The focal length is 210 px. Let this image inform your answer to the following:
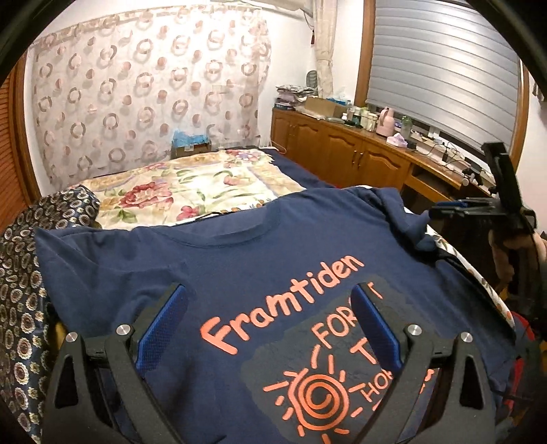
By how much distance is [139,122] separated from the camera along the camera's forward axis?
1.28 metres

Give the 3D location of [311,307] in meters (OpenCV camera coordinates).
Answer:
(0.040, 0.073, 0.182)

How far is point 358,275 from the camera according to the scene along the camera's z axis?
8.29 inches

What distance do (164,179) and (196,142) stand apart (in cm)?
77.7

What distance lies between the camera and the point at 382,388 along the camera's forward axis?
0.378 ft

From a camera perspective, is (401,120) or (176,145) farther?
(176,145)

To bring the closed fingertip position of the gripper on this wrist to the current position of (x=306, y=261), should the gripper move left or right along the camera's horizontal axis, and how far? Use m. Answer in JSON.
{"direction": "right", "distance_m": 0.042}

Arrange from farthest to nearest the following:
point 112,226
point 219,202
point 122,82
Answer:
point 122,82 → point 219,202 → point 112,226

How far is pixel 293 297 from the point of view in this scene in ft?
0.62

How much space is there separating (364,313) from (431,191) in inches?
45.94

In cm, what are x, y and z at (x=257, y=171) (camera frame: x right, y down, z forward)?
(-5.2, -27.8, 101.1)

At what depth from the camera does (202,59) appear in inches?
48.24

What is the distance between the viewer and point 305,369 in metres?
0.14

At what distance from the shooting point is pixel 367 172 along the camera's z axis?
47.78 inches

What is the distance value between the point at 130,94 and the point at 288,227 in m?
1.70

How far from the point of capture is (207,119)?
1564 millimetres

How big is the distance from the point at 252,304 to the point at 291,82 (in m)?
2.17

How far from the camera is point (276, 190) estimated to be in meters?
0.87

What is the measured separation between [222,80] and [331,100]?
94.2 centimetres

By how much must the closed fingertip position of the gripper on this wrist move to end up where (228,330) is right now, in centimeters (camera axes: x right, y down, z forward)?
(-3.2, 4.9, 2.5)

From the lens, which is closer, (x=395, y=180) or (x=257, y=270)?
(x=257, y=270)

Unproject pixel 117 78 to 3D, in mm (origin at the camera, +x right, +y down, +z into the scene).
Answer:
(-1125, -1123, 951)

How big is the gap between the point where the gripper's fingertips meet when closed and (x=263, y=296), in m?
0.06

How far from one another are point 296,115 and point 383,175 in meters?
0.93

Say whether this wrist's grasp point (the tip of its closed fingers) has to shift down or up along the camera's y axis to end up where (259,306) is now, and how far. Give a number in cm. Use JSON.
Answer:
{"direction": "down", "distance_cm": 3.4}

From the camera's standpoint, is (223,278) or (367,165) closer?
(223,278)

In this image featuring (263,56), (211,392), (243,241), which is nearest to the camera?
(211,392)
